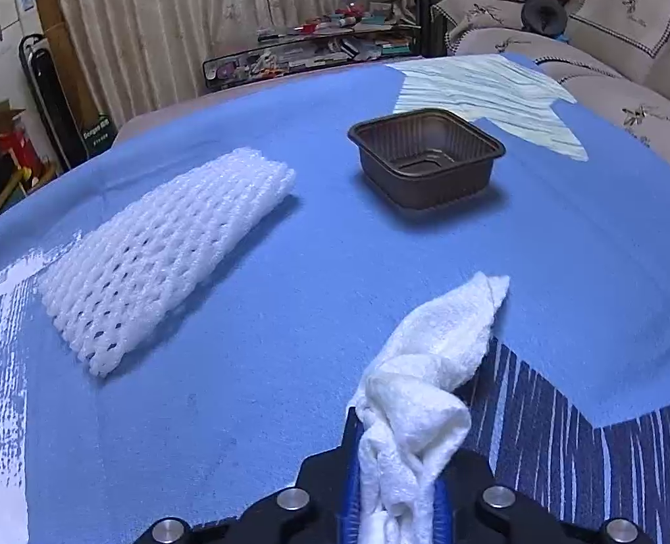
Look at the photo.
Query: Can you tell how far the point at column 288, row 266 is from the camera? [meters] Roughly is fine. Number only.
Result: 0.18
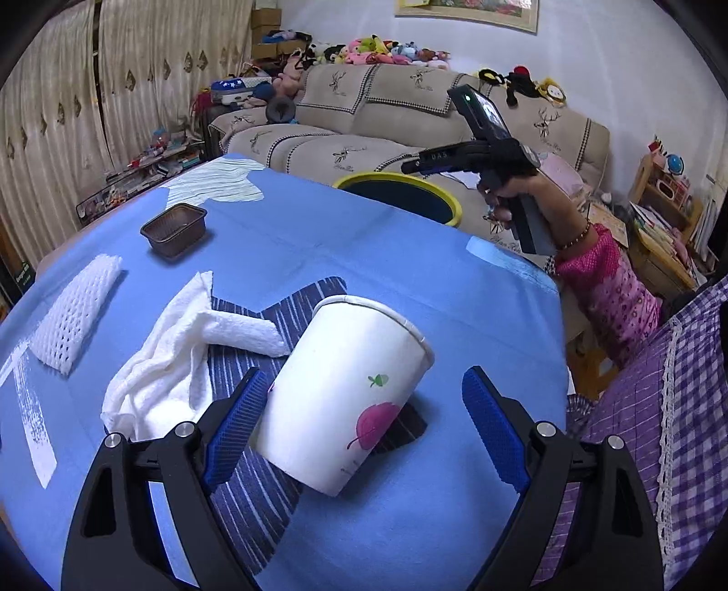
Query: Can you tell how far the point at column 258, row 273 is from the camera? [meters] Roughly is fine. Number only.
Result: 0.24
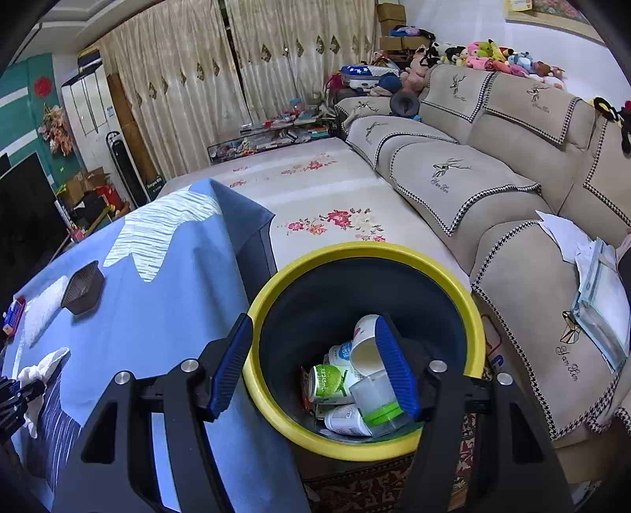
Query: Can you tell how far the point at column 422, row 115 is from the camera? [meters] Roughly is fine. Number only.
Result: 1.49
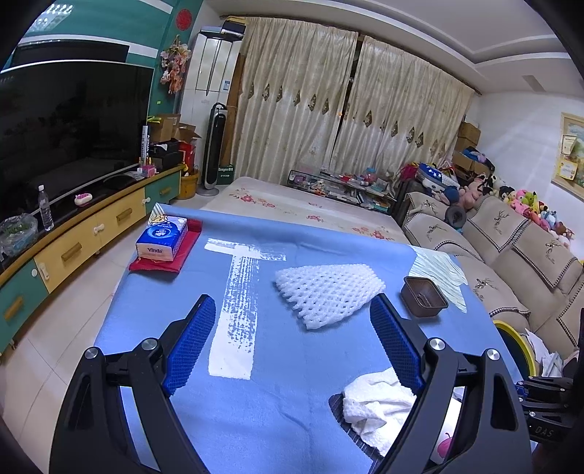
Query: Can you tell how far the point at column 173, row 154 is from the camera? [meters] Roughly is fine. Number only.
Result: 1.66
